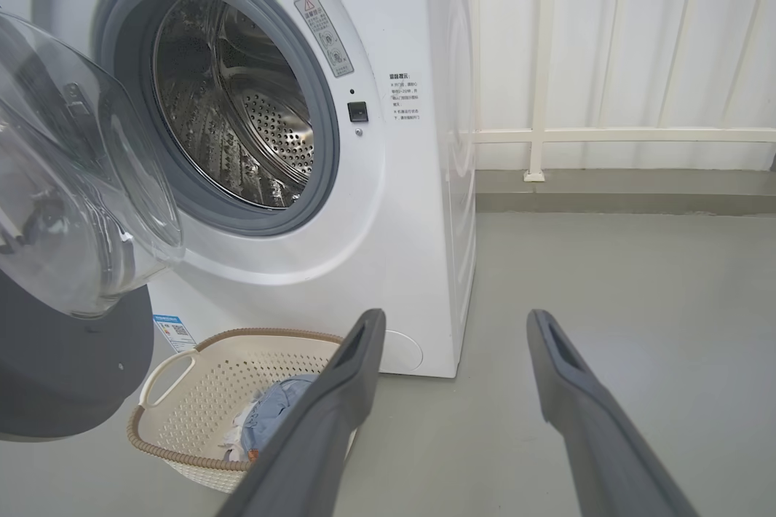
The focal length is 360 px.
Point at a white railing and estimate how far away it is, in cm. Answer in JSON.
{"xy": [536, 135], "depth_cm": 113.9}
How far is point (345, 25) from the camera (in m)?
0.356
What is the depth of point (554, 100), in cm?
111.8
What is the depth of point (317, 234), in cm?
50.9
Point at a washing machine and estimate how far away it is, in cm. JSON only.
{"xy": [355, 121], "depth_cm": 41.1}
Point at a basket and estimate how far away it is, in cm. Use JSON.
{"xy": [245, 359], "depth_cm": 60.5}
